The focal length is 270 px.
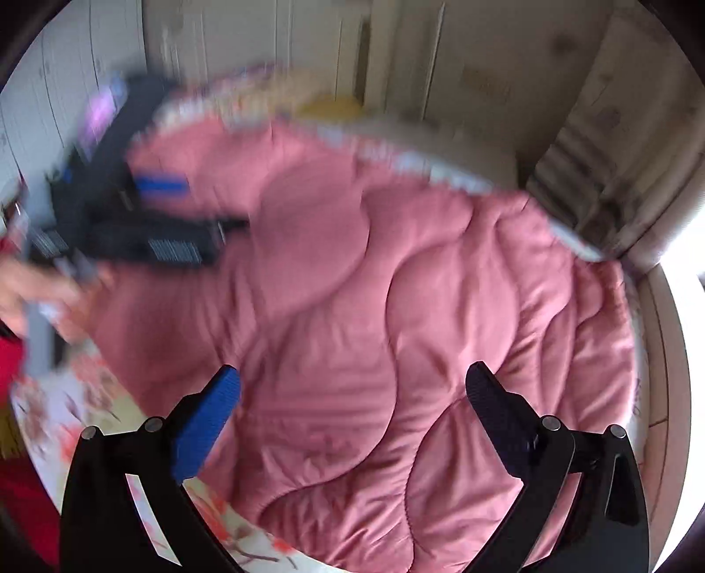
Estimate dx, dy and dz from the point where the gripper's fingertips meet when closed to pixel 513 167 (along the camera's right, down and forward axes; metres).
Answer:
(0.495, -0.419, 0.540)

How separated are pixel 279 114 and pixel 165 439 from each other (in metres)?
0.899

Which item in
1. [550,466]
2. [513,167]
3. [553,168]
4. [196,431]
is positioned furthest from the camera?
[513,167]

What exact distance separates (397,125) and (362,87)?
0.265 m

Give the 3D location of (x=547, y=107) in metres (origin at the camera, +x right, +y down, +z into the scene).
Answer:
(0.647, -0.610, 0.567)

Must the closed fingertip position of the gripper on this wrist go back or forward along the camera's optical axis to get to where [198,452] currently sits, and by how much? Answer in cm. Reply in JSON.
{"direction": "back", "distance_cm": 6.8}

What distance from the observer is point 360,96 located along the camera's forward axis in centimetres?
83.9

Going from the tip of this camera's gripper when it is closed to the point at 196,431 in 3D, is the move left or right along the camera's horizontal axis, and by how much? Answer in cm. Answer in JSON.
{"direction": "left", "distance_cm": 4.9}

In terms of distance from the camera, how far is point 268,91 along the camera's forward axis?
711mm

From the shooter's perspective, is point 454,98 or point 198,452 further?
point 454,98

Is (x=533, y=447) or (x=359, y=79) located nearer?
(x=533, y=447)

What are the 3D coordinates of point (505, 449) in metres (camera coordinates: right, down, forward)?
(0.048, 0.051, 0.065)

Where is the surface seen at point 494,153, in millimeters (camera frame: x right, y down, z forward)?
(455, -442, 704)

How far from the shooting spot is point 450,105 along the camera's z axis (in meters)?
0.745

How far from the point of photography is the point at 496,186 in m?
0.581

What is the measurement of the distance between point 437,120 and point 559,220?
0.570 m

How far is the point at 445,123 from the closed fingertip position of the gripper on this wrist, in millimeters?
989

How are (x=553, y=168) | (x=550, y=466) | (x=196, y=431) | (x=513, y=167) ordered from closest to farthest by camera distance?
(x=550, y=466), (x=196, y=431), (x=553, y=168), (x=513, y=167)

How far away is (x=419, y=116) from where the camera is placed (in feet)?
2.691

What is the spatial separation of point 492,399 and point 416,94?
1030 millimetres

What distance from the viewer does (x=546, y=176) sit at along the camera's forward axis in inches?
21.01

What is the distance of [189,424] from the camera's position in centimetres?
6.1

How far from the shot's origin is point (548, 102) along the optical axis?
551 millimetres

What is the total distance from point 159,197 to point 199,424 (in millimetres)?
202

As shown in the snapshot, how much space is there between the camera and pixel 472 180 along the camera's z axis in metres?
0.301

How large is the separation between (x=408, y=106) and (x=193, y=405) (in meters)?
1.066

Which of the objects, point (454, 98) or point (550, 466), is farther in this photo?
point (454, 98)
